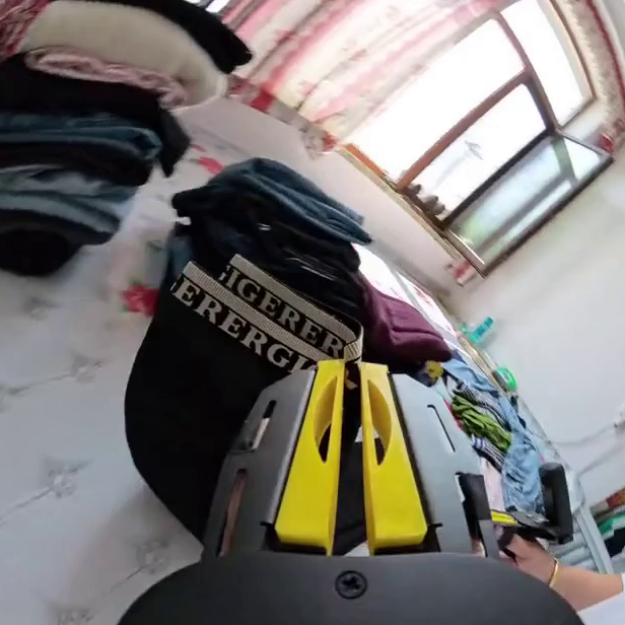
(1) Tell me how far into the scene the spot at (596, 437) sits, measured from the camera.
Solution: Approximately 1.33 m.
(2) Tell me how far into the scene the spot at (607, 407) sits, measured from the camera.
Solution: Approximately 1.33 m.
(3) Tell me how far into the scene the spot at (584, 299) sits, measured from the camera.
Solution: Approximately 1.69 m.
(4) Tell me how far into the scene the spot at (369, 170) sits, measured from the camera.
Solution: Approximately 1.85 m.
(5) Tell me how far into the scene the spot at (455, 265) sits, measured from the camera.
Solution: Approximately 2.48 m.
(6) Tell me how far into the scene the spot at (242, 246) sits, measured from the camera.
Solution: Approximately 0.49 m.
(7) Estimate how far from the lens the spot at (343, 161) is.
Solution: I'd say 1.78 m.
